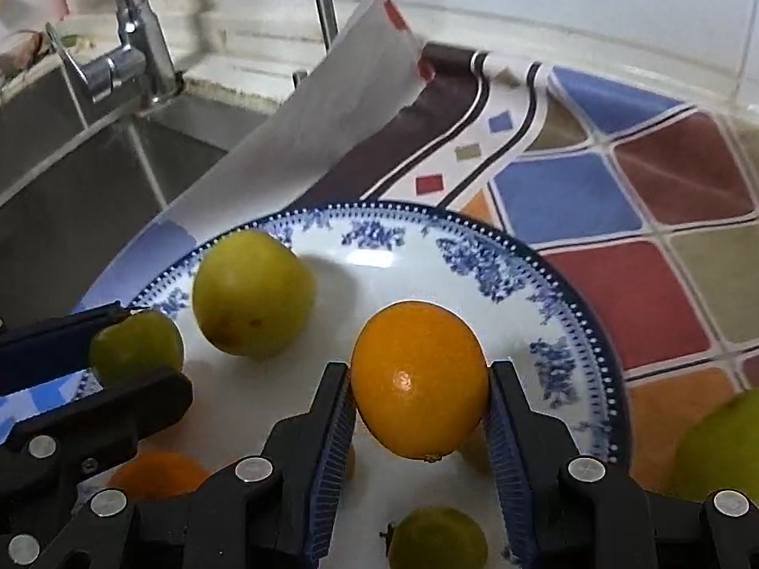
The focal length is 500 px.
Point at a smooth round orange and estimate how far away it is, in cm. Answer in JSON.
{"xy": [418, 365], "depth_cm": 10.7}
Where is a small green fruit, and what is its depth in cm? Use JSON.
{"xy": [757, 446], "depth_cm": 10.8}
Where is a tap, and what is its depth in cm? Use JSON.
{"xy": [323, 21], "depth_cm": 26.1}
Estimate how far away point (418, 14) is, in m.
0.33
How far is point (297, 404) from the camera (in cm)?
18.0
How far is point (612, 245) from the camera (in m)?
0.23
